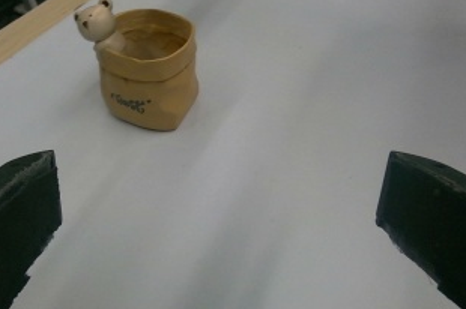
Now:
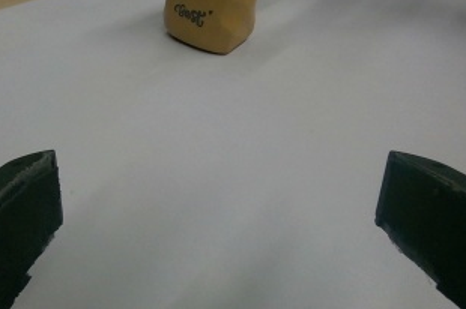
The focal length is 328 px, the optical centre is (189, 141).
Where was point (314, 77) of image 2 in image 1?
[268, 138]
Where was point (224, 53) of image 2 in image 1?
[173, 128]
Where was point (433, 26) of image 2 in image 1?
[380, 32]
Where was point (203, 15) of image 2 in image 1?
[142, 104]
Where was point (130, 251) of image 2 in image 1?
out of view
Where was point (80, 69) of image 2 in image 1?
hidden
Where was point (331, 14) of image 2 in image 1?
[277, 38]
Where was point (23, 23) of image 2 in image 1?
out of view
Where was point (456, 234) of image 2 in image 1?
on the gripper
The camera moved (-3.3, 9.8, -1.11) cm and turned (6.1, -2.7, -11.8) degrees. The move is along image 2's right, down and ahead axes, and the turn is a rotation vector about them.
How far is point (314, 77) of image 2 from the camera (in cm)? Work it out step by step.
In image 1: (268, 138)
Lens distortion: small
With the camera's turn undone = (268, 138) rotated by (-6.1, 2.7, 11.8) degrees = (280, 191)
Shift in y = 191 - 77 = 114 px
Pixels from centre = 191 - 141 = 50 px
Depth = (focal length * move down - pixels from centre * move ahead) / shift = (328 * 9.8 - 50 * (-1.11)) / 114 = (3214.4 - (-55.5)) / 114 = 3269.9 / 114 = 28.7 cm
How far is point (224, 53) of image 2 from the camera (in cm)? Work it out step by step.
In image 1: (173, 128)
Lens distortion: small
With the camera's turn undone = (173, 128) rotated by (-6.1, 2.7, 11.8) degrees = (188, 161)
Shift in y = 161 - 53 = 108 px
Pixels from centre = 161 - 141 = 20 px
Depth = (focal length * move down - pixels from centre * move ahead) / shift = (328 * 9.8 - 20 * (-1.11)) / 108 = (3214.4 - (-22.2)) / 108 = 3236.6 / 108 = 30.0 cm
